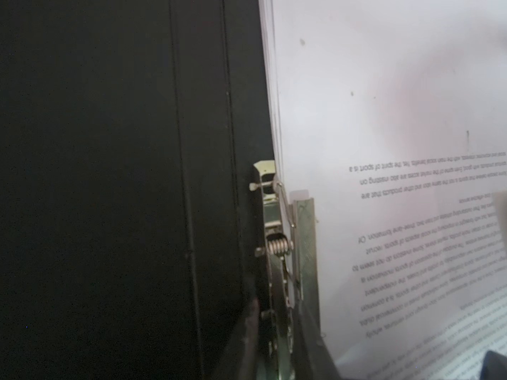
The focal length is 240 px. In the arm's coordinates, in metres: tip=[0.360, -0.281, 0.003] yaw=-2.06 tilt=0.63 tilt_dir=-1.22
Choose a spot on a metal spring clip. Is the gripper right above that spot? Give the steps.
Metal spring clip: at (275, 222)
Spot straight below the gripper: (271, 315)
Gap right in the image ≈ 0.000 m
Gap up in the image ≈ 0.035 m
Image right, in the arm's axes = (cos(yaw), sin(yaw)) = (cos(-2.06), sin(-2.06)) = (-0.470, -0.883)
Image up, in the arm's axes = (-sin(yaw), cos(yaw)) = (0.883, -0.470)
Move = gap right × image right + gap up × image up = 0.000 × (-0.470, -0.883) + 0.035 × (0.883, -0.470) = (0.031, -0.016) m
New position = tip + move = (0.360, -0.281) + (0.031, -0.016) = (0.391, -0.297) m
Distance to move = √(0.031² + (-0.016)²) = 0.035 m
Lined up (within 0.02 m)? 0.035 ≥ 0.02, so no
